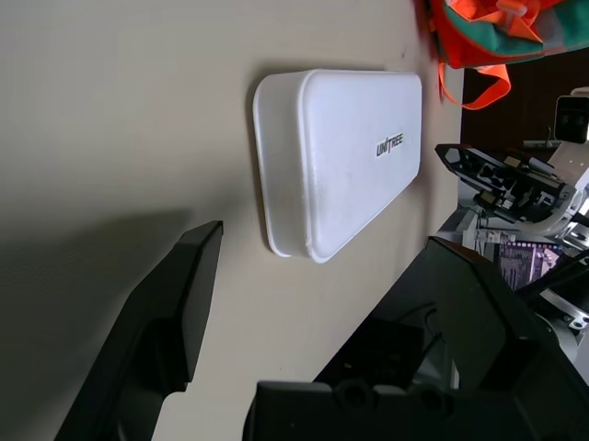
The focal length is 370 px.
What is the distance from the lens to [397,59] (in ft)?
1.061

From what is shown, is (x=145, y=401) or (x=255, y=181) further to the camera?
(x=255, y=181)

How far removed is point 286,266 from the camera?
0.661ft

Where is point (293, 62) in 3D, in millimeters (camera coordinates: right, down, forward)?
(-1, -82, 187)

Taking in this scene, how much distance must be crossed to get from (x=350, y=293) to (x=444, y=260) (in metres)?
0.174

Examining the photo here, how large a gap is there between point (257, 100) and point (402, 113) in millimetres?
140

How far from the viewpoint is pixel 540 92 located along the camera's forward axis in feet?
4.750

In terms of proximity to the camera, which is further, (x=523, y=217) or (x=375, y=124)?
(x=523, y=217)

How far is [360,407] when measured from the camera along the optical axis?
60 millimetres

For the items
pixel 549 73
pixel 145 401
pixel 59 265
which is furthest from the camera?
pixel 549 73

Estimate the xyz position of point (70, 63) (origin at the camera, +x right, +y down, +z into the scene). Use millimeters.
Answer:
(-63, -44, 101)

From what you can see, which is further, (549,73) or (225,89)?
(549,73)

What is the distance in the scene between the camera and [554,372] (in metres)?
0.072

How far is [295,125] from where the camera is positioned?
0.153 m

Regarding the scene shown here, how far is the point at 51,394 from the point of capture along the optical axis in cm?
10.4

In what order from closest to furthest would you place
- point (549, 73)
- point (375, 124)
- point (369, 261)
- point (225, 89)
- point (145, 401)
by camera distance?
point (145, 401) → point (225, 89) → point (375, 124) → point (369, 261) → point (549, 73)

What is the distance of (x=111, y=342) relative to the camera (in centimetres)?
7.0

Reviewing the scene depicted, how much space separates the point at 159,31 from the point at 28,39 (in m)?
0.042

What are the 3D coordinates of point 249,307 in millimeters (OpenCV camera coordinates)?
(-22, 42, 177)

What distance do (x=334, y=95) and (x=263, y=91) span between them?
0.033m

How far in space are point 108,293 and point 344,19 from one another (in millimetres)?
211

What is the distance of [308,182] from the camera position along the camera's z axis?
0.160 metres

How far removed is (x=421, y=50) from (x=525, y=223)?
0.682 ft
